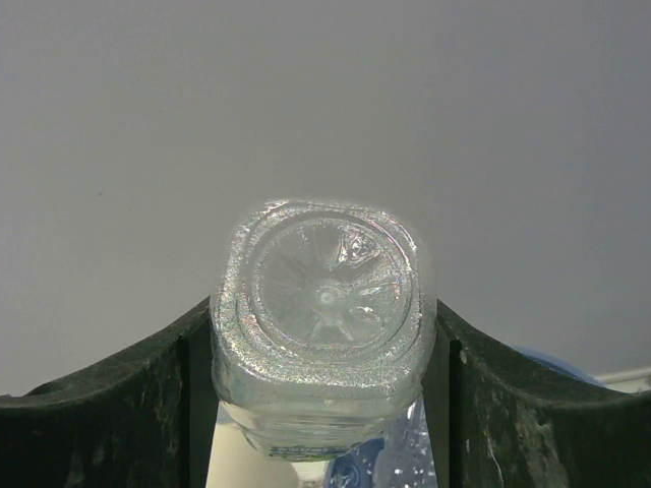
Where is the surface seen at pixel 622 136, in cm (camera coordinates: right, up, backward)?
(25.5, 9.2, -36.7)

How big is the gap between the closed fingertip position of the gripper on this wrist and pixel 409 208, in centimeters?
30.8

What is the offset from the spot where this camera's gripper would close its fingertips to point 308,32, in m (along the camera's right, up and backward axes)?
(-0.011, 0.185, -0.195)

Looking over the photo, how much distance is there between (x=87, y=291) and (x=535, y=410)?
0.63m

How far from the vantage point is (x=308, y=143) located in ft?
1.33

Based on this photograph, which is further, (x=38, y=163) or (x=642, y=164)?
(x=38, y=163)

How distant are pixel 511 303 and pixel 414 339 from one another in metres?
0.45

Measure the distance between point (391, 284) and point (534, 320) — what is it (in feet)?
1.58

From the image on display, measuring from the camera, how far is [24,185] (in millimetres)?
472

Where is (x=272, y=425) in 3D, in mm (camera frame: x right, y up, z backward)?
(-14, -49, -118)

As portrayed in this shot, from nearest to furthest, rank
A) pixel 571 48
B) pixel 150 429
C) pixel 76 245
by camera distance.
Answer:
pixel 150 429 < pixel 571 48 < pixel 76 245

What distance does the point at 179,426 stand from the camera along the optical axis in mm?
99

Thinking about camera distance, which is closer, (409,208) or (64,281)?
(409,208)

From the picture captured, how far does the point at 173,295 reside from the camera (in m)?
0.57

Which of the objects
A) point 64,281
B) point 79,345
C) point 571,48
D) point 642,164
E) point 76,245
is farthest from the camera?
point 79,345

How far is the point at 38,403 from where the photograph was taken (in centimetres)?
6.3

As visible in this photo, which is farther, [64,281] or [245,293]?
[64,281]

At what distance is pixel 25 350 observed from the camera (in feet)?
2.35

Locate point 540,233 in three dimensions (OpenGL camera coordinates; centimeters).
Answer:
(22.1, 1.1, -44.2)

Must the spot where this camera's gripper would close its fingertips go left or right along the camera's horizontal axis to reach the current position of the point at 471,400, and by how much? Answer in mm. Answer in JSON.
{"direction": "right", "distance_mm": 30}

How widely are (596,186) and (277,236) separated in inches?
15.20

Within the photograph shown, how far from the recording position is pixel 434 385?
0.12 metres

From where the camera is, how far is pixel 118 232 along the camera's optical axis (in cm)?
50.4

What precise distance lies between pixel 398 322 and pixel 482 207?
0.35 metres

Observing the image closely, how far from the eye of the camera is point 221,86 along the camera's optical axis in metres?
0.38

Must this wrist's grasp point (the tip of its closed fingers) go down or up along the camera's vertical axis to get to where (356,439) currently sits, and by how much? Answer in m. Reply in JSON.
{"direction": "down", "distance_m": 0.036}
